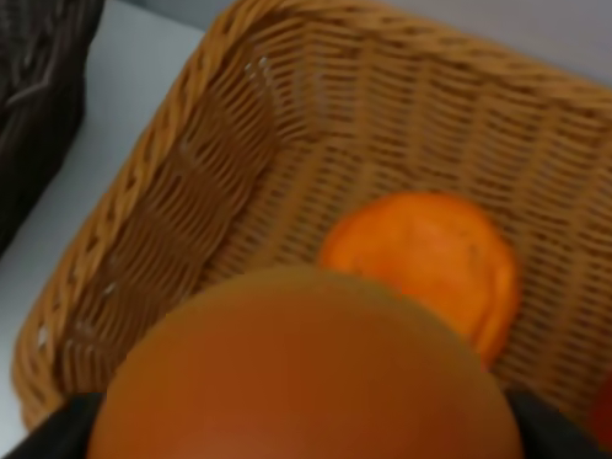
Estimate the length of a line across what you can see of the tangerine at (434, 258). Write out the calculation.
Physical span ≈ 6.4 cm
Endpoints: (357, 211), (516, 307)
Span in pixels = √((516 - 357)² + (307 - 211)²) = 186 px
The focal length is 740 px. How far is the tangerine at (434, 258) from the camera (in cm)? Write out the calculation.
Depth = focal length × physical span / span in pixels = 740 × 6.4 / 186 = 25.5 cm
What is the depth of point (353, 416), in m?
0.08
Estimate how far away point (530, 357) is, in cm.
29.9
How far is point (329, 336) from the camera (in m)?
0.09
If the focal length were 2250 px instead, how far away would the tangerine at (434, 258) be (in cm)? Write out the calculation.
Depth = focal length × physical span / span in pixels = 2250 × 6.4 / 186 = 77.4 cm
